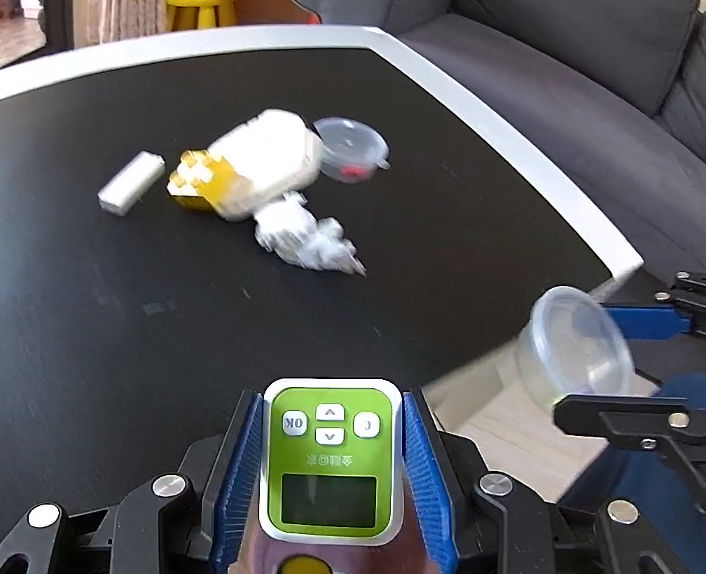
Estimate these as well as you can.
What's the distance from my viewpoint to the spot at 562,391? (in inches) 5.7 in from the camera.
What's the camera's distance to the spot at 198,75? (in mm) 398 mm, roughly.
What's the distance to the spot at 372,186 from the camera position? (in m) Roughly 0.334 m from the viewpoint.
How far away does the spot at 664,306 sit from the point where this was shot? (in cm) Close to 16.6 cm.
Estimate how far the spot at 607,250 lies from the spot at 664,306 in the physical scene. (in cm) About 23.9 cm apart.
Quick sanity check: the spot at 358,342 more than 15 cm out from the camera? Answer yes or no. yes
